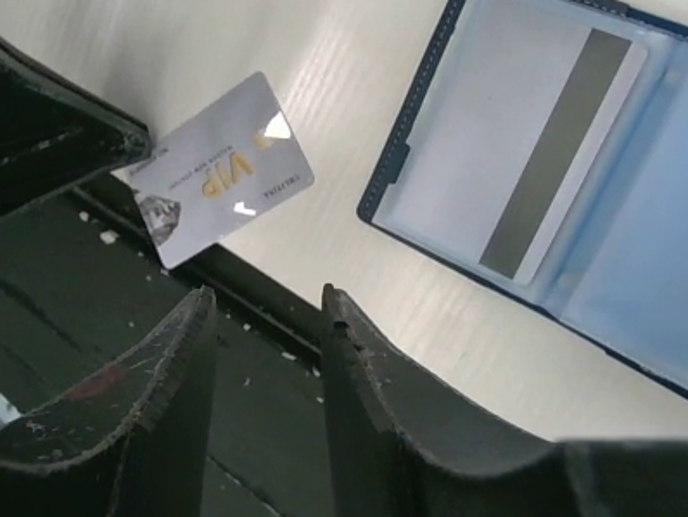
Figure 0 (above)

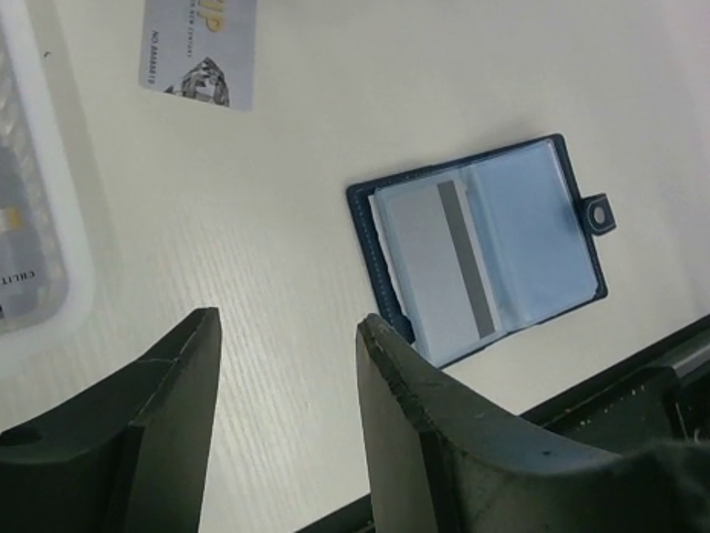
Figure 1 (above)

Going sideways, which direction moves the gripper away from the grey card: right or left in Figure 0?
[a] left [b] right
b
